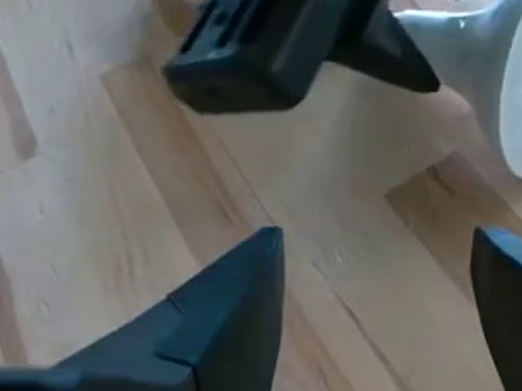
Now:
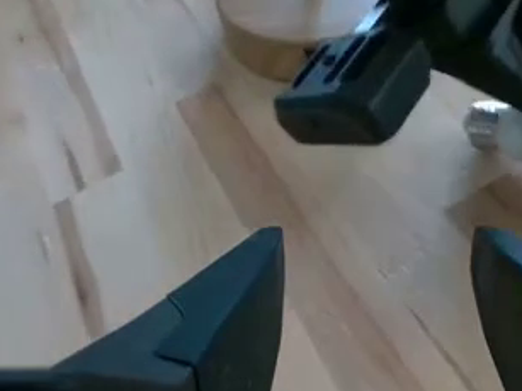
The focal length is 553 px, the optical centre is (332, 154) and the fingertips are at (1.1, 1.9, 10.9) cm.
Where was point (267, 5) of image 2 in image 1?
out of view
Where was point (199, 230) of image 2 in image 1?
[122, 221]
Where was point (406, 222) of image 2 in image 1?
[343, 210]
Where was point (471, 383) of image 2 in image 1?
[404, 382]
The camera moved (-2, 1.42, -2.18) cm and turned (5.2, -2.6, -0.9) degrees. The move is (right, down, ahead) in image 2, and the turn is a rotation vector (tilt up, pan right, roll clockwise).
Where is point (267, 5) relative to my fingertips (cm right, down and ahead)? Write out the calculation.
In image 1: out of view, so can't triangulate
Estimated depth: about 34.3 cm
Right of the camera = (x - centre x) * depth / focal length = (267 - 332) * 34.3 / 553 = -4.0 cm
Down from the camera = (y - centre y) * depth / focal length = (5 - 154) * 34.3 / 553 = -9.2 cm
From the fingertips = (right, down, depth) - fingertips = (-4.0, -9.2, 34.3) - (1.1, 1.9, 10.9) = (-5.1, -11.1, 23.4) cm
Between the fingers? no
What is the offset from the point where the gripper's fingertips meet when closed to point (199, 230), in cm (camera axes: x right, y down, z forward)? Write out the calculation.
In image 1: (122, 221)
Lens distortion: small
Corrected for the turn = (122, 221) rotated by (-5.2, 2.6, 0.9) degrees = (146, 268)
Disparity in x = 146 - 199 = -53 px
Pixels from centre = 146 - 332 = -186 px
Depth = (focal length * move right - pixels from centre * move ahead) / disparity = (553 * (-2) - (-186) * (-2.18)) / (-53) = (-1106 - 405.48) / (-53) = -1511.48 / (-53) = 28.5 cm
Right of the camera = (x - centre x) * depth / focal length = (199 - 332) * 28.5 / 553 = -6.9 cm
Down from the camera = (y - centre y) * depth / focal length = (230 - 154) * 28.5 / 553 = 3.9 cm
From the fingertips = (right, down, depth) - fingertips = (-6.9, 3.9, 28.5) - (1.1, 1.9, 10.9) = (-8.0, 2.0, 17.6) cm
Between the fingers? no
